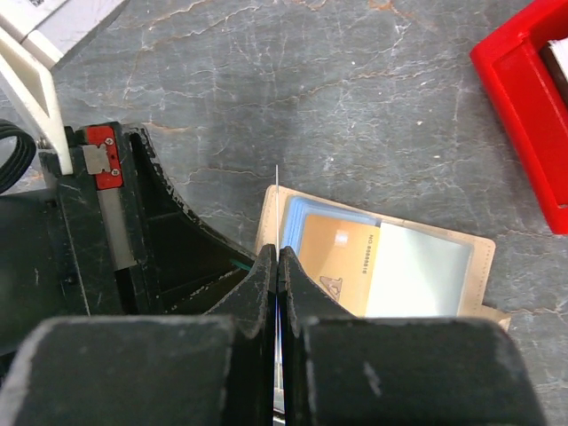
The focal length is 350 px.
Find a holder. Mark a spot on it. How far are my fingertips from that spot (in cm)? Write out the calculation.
Where the fingertips would meet: at (277, 255), depth: about 14.9 cm
Holder: at (479, 253), depth: about 22.4 cm
Forward = object depth - fingertip depth = 22.4 - 14.9 = 7.5 cm
Right of the fingertips: about 13.0 cm
Down from the fingertips: about 0.8 cm
Straight-line distance = sqrt(forward^2 + right^2 + down^2) = sqrt(7.5^2 + 13.0^2 + 0.8^2) = 15.0 cm
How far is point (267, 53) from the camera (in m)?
0.257
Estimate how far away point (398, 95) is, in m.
0.239
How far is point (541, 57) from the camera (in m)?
0.183
